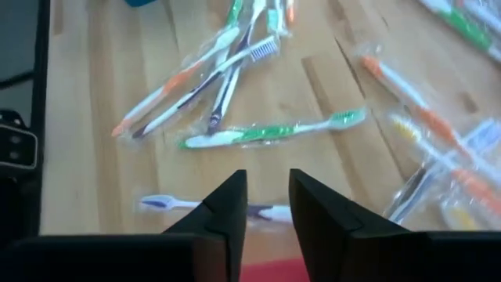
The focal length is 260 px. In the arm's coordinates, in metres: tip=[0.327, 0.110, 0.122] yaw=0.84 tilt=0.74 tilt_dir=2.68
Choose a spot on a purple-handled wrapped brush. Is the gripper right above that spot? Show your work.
Purple-handled wrapped brush: pixel (182, 204)
Where the gripper would land: (294, 208)
Offset right in the picture ≈ -0.105 m
Offset up in the picture ≈ 0.005 m
Picture right, in the arm's axes = (cos(yaw), sin(yaw)) = (cos(0.84), sin(0.84)) = (0.667, 0.745)
Picture up, in the arm's axes = (-sin(yaw), cos(yaw)) = (-0.745, 0.667)
Move = offset right × picture right + offset up × picture up = -0.105 × (0.667, 0.745) + 0.005 × (-0.745, 0.667) = (-0.074, -0.075) m
New position = tip + move = (0.327, 0.110) + (-0.074, -0.075) = (0.253, 0.035) m
Distance to move = √((-0.074)² + (-0.075)²) = 0.105 m
Lined up (within 0.02 m)? 0.105 ≥ 0.02, so no
